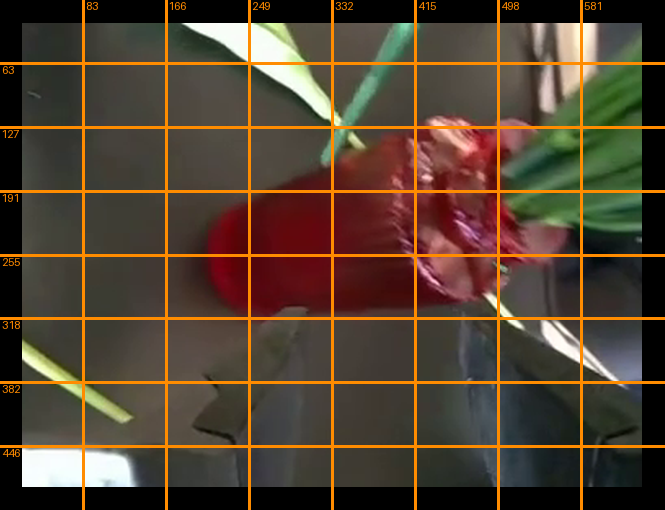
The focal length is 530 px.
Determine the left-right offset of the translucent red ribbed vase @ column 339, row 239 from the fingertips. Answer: Left by 1.1 centimetres.
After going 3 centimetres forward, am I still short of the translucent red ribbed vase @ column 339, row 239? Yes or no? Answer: Yes.
